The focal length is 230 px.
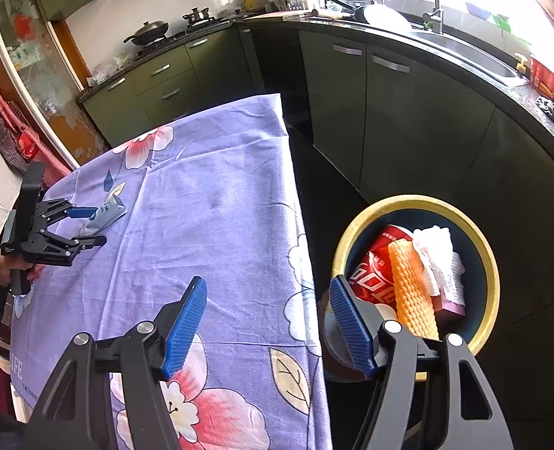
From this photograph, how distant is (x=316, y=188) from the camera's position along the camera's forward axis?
3.761 feet

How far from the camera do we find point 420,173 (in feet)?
1.93

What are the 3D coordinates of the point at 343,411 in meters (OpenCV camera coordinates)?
(0.241, 0.645, 0.596)

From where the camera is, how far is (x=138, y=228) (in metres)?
0.27

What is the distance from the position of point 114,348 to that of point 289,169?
248 millimetres

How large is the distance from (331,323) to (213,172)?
1.176 ft

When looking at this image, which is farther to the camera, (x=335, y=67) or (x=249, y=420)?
(x=335, y=67)

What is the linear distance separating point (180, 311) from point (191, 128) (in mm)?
351

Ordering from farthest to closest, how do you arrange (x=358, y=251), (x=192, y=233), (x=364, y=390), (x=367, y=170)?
(x=367, y=170), (x=364, y=390), (x=358, y=251), (x=192, y=233)

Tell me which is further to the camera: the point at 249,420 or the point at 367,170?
the point at 367,170

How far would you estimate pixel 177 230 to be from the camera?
25.6 cm

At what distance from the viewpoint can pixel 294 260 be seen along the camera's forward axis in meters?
0.21

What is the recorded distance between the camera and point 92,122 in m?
1.26

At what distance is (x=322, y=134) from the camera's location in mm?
1086

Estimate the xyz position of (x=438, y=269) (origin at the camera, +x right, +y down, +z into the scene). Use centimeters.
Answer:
(18.4, 5.0, 21.5)

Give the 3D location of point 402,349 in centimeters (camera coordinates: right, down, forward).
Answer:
(4.3, 4.2, 6.3)

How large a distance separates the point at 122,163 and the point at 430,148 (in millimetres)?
725

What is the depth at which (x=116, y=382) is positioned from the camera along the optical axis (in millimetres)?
160

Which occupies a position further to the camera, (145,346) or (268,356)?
(268,356)

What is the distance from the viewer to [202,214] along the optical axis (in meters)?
0.26

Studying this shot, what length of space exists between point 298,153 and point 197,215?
3.759ft

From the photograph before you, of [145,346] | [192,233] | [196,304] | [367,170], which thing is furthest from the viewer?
[367,170]

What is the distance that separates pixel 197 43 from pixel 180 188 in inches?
62.35
